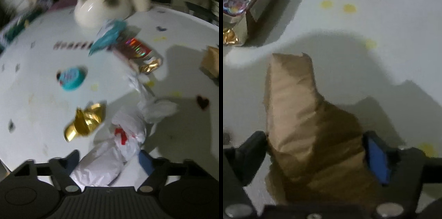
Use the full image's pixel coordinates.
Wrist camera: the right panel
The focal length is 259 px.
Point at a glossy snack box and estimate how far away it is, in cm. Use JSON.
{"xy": [241, 9], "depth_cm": 24.9}
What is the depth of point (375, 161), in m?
0.111
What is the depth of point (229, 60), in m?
0.247
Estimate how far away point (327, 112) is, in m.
0.118
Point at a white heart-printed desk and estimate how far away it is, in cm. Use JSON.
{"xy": [431, 26], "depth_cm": 23.7}
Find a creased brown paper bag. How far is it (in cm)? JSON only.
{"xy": [307, 120], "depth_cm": 11.4}
